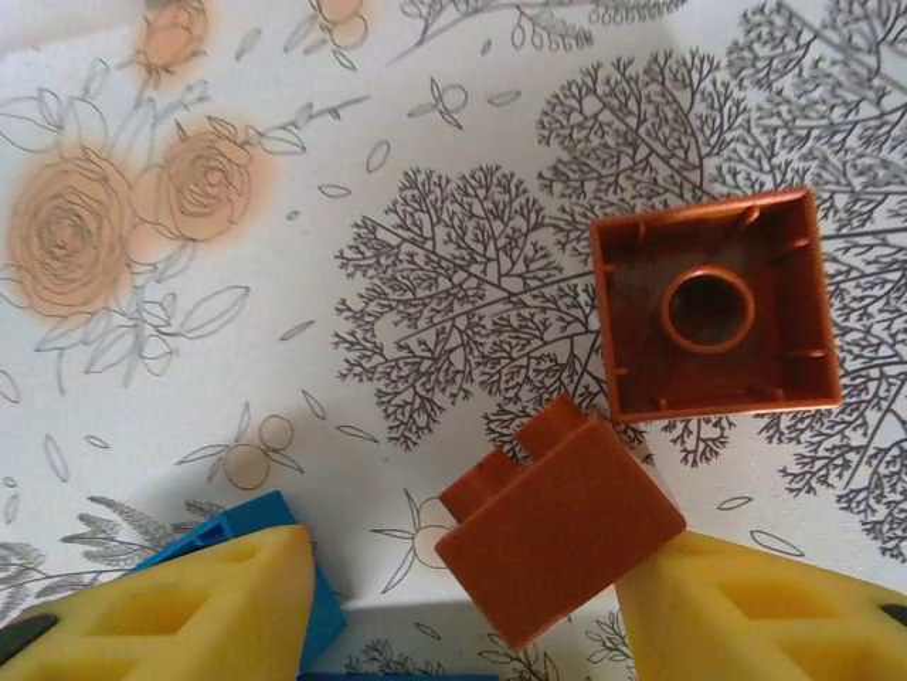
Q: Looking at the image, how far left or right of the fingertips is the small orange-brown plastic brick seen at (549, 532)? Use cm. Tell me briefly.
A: Approximately 1.1 centimetres to the right.
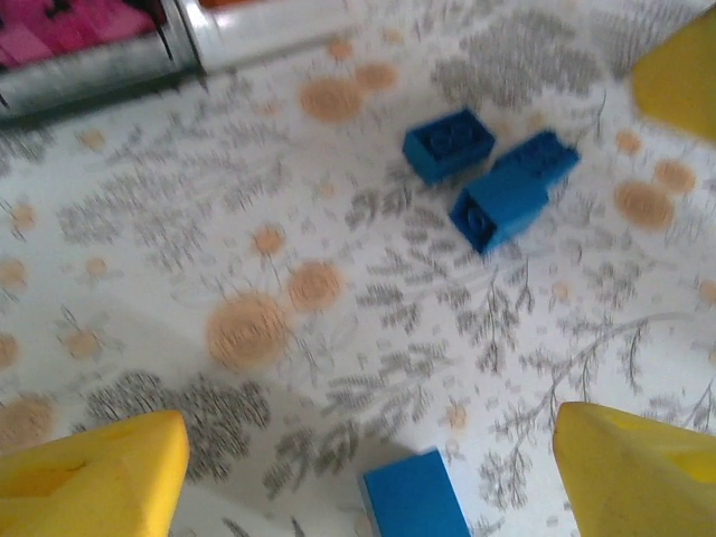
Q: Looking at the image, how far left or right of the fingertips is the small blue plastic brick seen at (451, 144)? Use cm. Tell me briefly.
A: Approximately 5.2 centimetres to the right.
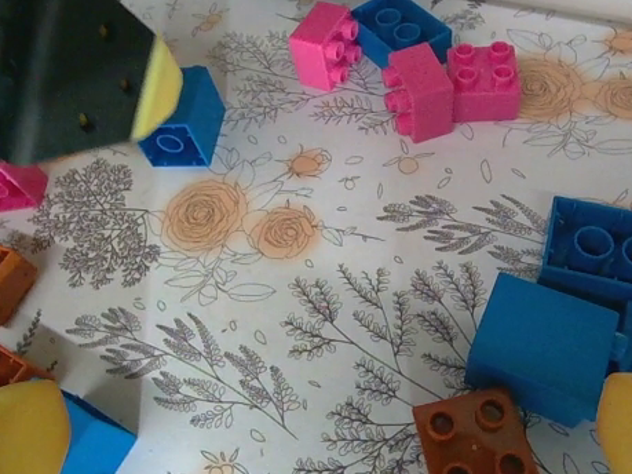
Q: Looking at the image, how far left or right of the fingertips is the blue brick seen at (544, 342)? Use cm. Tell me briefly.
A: Approximately 6.7 centimetres to the right.
